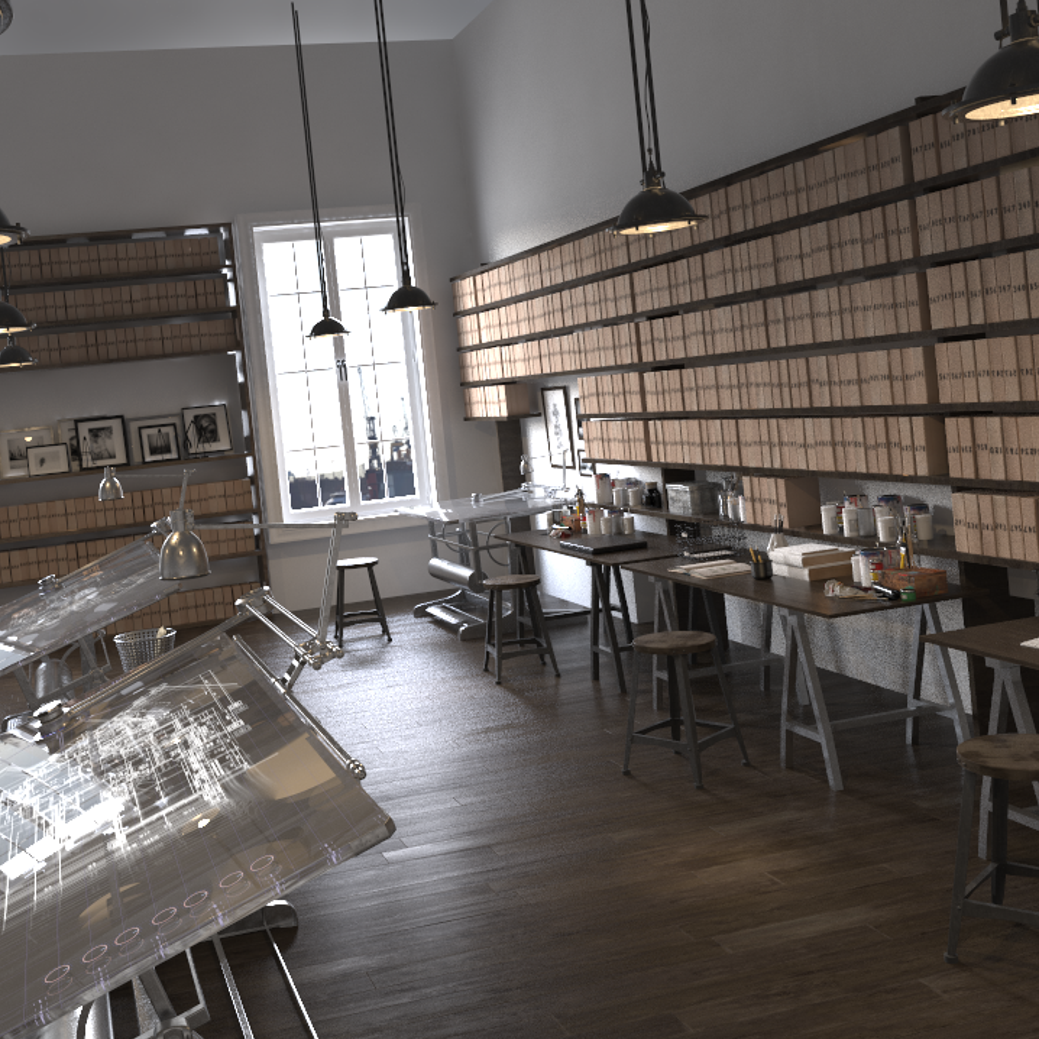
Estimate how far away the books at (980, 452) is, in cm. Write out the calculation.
Opposite edges: (980, 416), (980, 478)
True span ≈ 22.6 cm
Apparent span = 478 - 416 = 62 px
Focal length ≈ 1280 px
Distance from the camera = focal length * true span / apparent span = 1280 * 22.6 / 62 = 466.6 cm
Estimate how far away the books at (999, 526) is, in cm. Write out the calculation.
Opposite edges: (998, 494), (1003, 558)
True span ≈ 22.9 cm
Apparent span = sqrt((1003 - 998)^2 + (558 - 494)^2) = 64 px
Distance from the camera = focal length * true span / apparent span = 1280 * 22.9 / 64 = 458.0 cm
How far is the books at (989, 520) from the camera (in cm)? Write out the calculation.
Opposite edges: (986, 493), (986, 556)
True span ≈ 22.8 cm
Apparent span = 556 - 493 = 63 px
Distance from the camera = focal length * true span / apparent span = 1280 * 22.8 / 63 = 463.2 cm
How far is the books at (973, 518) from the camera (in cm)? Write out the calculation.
Opposite edges: (971, 491), (976, 554)
True span ≈ 23.4 cm
Apparent span = sqrt((976 - 971)^2 + (554 - 491)^2) = 63 px
Distance from the camera = focal length * true span / apparent span = 1280 * 23.4 / 63 = 475.4 cm
